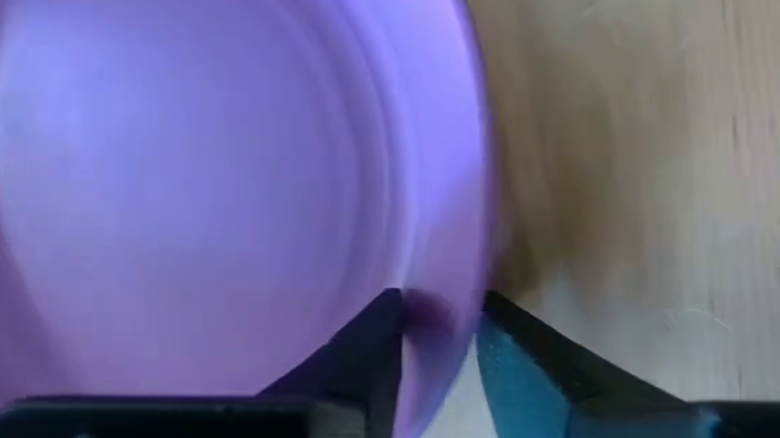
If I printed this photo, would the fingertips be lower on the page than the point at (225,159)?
Yes.
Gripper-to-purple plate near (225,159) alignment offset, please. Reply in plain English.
57 mm left and 33 mm up, roughly.
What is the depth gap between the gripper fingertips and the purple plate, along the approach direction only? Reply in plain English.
20 mm more.
